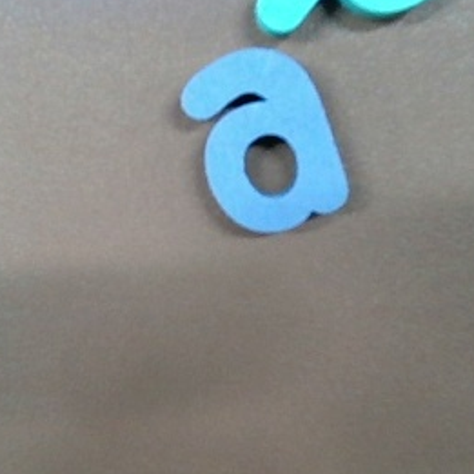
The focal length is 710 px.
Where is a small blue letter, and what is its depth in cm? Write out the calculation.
Location: (284, 111)
Edge pixels: (235, 54), (293, 226)
Size in pixels = √((293 - 235)² + (226 - 54)²) = 182 px
True size ≈ 3.2 cm
Distance = focal length · true size / size in pixels = 710 · 3.2 / 182 = 12.5 cm
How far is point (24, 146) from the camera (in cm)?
13.9
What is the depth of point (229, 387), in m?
0.147
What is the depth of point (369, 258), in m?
0.138
